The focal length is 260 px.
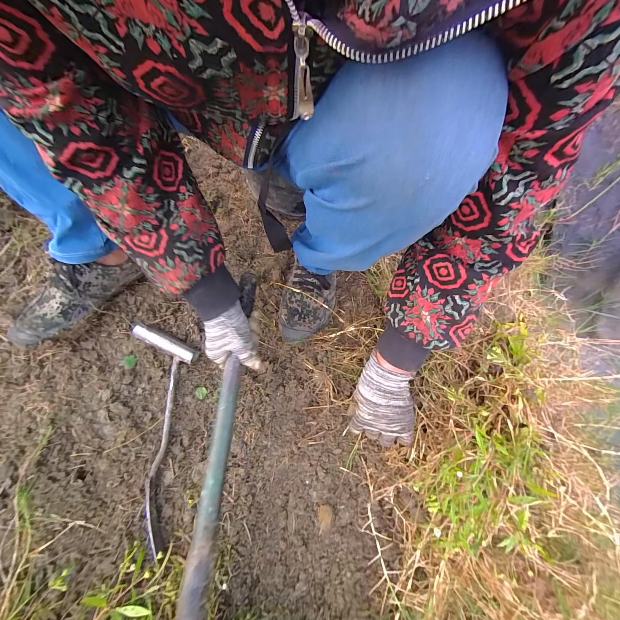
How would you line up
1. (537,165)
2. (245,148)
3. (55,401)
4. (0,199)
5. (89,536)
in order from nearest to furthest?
(537,165) → (245,148) → (89,536) → (55,401) → (0,199)

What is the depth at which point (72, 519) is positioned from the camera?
378 millimetres

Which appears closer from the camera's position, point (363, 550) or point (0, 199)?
point (363, 550)

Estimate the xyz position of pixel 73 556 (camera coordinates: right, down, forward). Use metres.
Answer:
(-0.325, 0.340, 0.364)

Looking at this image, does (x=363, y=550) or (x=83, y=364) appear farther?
(x=83, y=364)

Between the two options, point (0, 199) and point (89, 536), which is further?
point (0, 199)

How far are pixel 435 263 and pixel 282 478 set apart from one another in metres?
0.386

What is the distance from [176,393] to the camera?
44.0cm

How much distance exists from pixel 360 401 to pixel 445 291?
0.600 feet

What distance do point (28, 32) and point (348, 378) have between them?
477mm

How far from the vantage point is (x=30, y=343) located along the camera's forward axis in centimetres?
39.6

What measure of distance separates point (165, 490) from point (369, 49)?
1.766 feet

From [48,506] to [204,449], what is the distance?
0.216 m

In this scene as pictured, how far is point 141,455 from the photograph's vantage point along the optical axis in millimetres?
416

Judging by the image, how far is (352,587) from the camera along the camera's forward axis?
1.169 feet

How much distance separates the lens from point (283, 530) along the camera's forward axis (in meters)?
0.399

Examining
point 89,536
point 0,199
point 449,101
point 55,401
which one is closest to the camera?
point 449,101

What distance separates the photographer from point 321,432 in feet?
1.399

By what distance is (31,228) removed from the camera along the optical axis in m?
0.543

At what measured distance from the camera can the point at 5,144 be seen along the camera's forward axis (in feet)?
1.059

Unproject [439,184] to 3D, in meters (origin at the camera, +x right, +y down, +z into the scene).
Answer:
(0.082, -0.080, 0.168)

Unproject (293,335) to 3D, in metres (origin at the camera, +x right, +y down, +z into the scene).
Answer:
(-0.029, 0.045, 0.468)

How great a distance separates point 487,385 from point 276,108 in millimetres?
420
